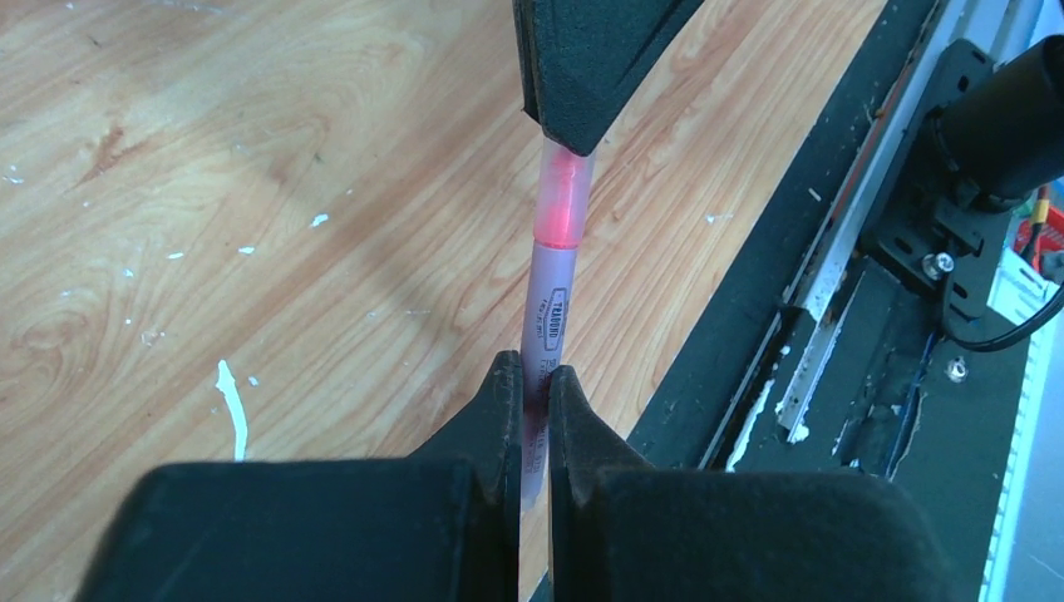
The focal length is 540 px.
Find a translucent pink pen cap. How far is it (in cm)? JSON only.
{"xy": [563, 168], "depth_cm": 12.3}
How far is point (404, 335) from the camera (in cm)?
18.9
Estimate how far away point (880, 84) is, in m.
0.346
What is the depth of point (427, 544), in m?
0.034
